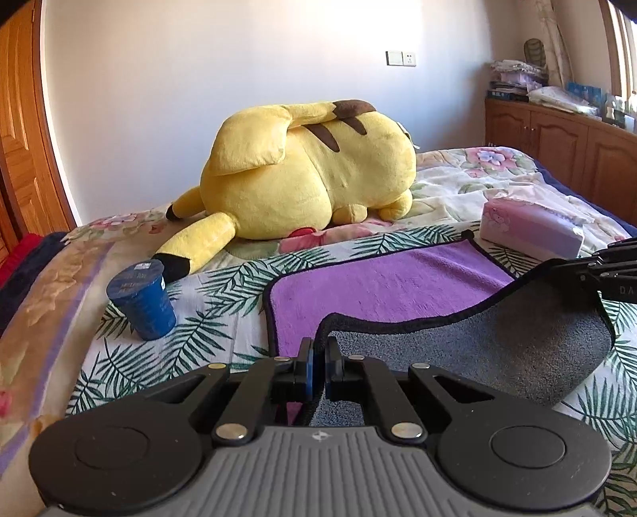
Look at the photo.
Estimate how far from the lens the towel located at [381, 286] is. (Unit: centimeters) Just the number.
31.0
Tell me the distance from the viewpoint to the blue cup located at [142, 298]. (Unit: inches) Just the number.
9.7
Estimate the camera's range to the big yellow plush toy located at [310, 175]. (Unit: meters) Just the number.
0.460
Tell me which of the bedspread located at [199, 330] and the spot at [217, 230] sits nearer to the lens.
bedspread located at [199, 330]
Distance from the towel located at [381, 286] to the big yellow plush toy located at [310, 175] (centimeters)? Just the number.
23.4
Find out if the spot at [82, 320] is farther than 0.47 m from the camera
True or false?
false
